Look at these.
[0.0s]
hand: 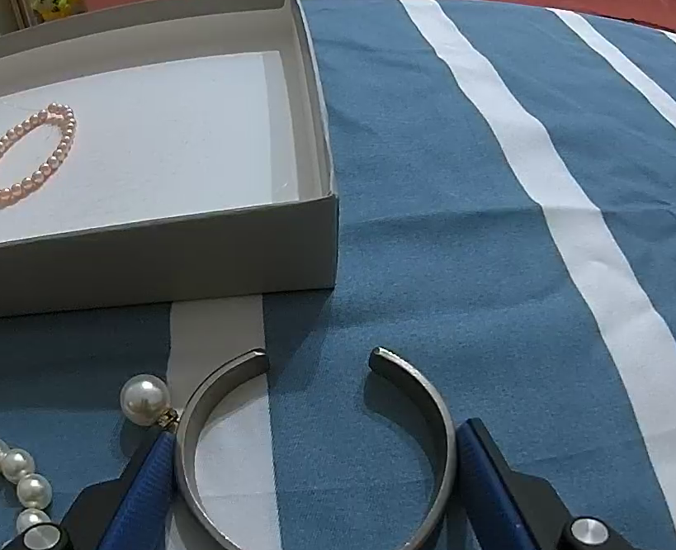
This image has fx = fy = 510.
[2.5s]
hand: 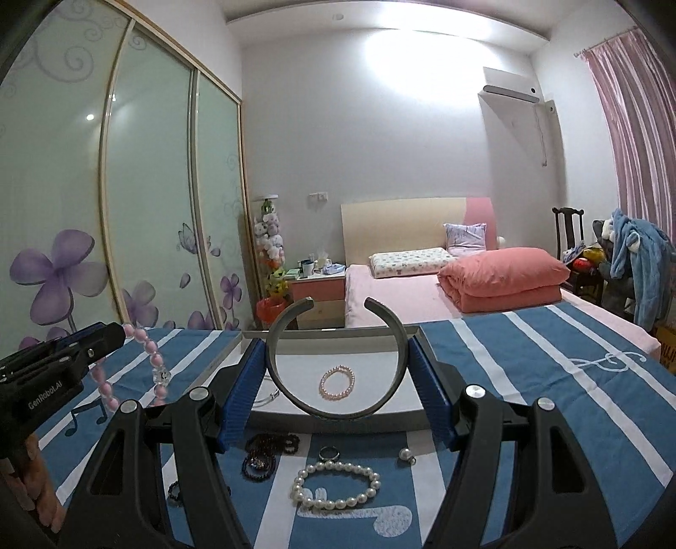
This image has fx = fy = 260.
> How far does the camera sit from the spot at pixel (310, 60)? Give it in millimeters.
1986 millimetres.
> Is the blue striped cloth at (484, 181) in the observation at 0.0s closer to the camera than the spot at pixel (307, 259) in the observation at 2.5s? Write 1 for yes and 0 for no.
1
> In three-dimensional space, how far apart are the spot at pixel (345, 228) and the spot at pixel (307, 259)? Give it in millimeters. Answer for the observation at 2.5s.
463 millimetres.
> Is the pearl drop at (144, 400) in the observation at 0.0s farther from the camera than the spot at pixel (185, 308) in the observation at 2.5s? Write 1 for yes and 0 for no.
0
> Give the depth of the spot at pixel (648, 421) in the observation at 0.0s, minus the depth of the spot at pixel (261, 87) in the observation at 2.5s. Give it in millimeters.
-1950 millimetres.
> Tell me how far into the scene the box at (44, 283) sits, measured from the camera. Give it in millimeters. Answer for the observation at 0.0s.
131 millimetres.
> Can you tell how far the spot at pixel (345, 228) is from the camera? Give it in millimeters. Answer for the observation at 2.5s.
2281 millimetres.
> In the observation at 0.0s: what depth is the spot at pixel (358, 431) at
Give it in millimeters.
124 millimetres.
